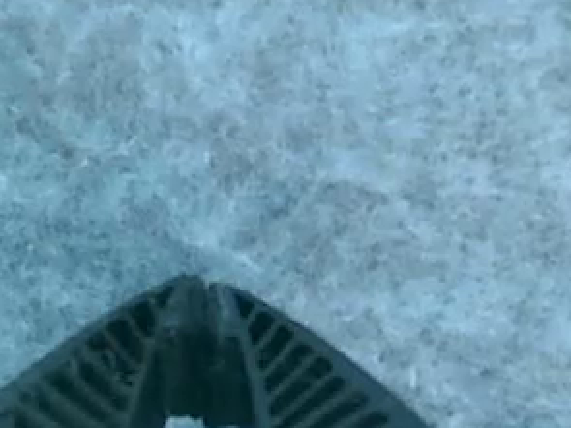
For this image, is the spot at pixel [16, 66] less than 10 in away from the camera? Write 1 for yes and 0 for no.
1

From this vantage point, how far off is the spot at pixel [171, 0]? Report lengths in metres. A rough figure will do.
approx. 0.15 m

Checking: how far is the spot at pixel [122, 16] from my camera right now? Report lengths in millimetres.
approx. 146 mm

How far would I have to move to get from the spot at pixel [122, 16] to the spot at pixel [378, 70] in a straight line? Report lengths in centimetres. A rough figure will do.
approx. 4 cm

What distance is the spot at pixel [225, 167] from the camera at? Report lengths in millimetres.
approx. 142 mm

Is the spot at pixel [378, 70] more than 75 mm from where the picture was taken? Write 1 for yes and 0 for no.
1

